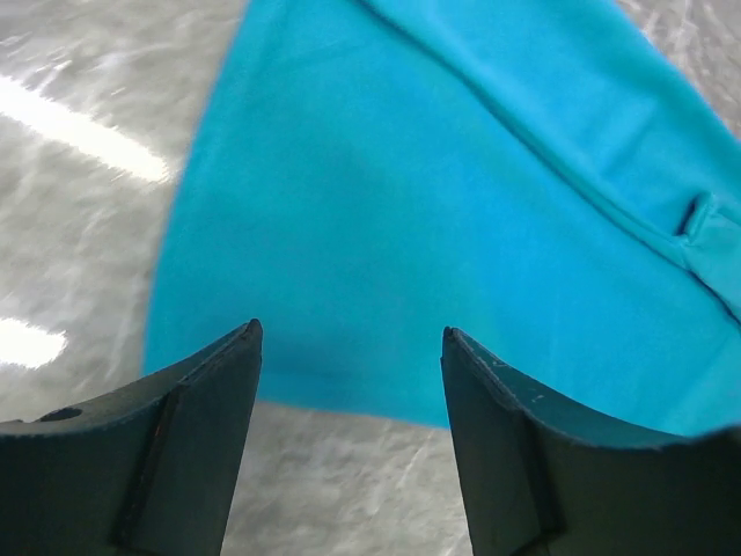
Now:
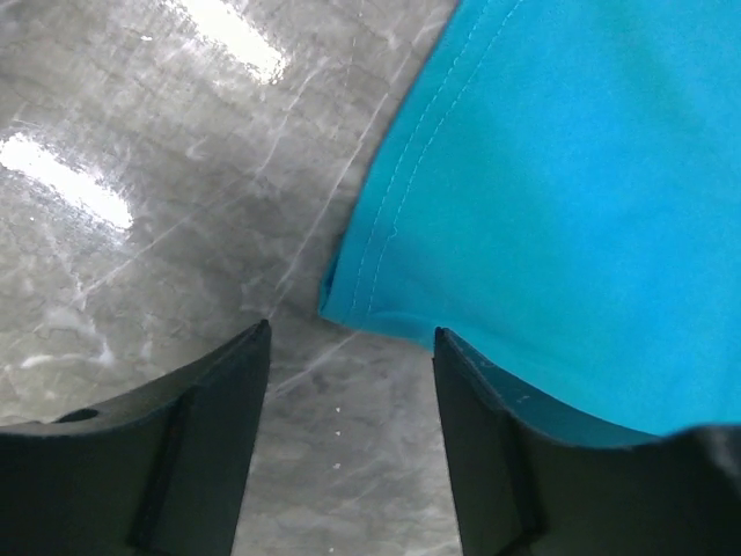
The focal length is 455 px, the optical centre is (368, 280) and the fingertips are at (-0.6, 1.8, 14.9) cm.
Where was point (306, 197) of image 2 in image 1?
[110, 311]
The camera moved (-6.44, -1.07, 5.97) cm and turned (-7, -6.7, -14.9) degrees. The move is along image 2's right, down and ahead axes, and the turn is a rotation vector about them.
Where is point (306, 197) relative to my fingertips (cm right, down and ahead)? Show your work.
In image 1: (110, 311)
Lens distortion: small
Without the rotation = (110, 311) rotated by (7, 6.7, 14.9) degrees = (182, 198)
Disparity in x = 182 - 306 = -124 px
Pixels from centre = 182 - 368 = -186 px
Depth = (focal length × move right - pixels from centre × move ahead) / disparity = (455 × (-6.44) - (-186) × 5.97) / (-124) = (-2930.2 - (-1110.42)) / (-124) = -1819.78 / (-124) = 14.7 cm
Right of the camera = (x - centre x) × depth / focal length = (306 - 368) × 14.7 / 455 = -2.0 cm
Down from the camera = (y - centre y) × depth / focal length = (197 - 280) × 14.7 / 455 = -2.7 cm
Offset = (right, down, depth) - fingertips = (-2.0, -2.7, 14.7) - (-0.6, 1.8, 14.9) = (-1.4, -4.5, -0.2) cm
Would closing now pinch that exact spot? no
